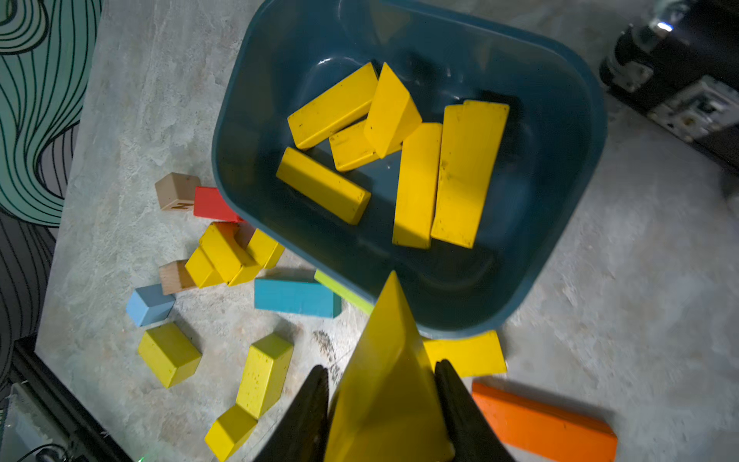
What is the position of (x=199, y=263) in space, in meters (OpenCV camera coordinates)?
(-0.171, 0.031, 0.255)

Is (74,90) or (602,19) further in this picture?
(74,90)

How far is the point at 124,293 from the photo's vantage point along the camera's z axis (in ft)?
1.082

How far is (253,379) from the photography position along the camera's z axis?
23.9 centimetres

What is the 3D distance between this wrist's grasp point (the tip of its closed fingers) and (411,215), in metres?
0.125

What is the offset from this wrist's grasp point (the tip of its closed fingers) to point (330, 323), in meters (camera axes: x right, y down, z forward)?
(-0.040, 0.032, 0.149)

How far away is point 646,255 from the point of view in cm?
17.1

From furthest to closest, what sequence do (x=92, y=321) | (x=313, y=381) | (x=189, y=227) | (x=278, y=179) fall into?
(x=92, y=321)
(x=189, y=227)
(x=278, y=179)
(x=313, y=381)

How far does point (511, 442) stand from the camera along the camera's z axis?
185 mm

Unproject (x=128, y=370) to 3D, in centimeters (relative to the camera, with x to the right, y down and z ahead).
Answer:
(-31.0, 16.7, 32.8)

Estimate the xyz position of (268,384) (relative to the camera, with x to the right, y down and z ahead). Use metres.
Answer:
(-0.095, 0.132, 0.236)

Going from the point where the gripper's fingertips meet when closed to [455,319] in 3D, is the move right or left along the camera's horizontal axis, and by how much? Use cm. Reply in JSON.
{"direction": "right", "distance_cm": 5.0}

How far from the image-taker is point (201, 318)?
0.292m

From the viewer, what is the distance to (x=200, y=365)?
293 millimetres

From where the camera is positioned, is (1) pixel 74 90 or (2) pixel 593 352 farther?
(1) pixel 74 90

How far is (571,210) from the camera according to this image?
0.130 m

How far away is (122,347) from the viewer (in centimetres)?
33.1

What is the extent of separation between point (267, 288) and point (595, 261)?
0.267 m

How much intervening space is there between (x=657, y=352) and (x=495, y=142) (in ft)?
0.545

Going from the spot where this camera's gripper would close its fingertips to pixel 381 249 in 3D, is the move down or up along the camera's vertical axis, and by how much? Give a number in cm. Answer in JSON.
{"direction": "up", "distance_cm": 3.4}

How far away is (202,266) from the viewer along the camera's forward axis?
0.254 meters

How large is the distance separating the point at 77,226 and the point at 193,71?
27.0 cm

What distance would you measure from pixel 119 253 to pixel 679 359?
0.549 meters

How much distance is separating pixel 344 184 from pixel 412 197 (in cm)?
5.9

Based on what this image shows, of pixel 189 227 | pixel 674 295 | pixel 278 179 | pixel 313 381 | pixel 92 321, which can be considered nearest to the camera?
pixel 313 381

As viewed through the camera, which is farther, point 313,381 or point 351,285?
point 351,285

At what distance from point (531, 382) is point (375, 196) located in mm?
179
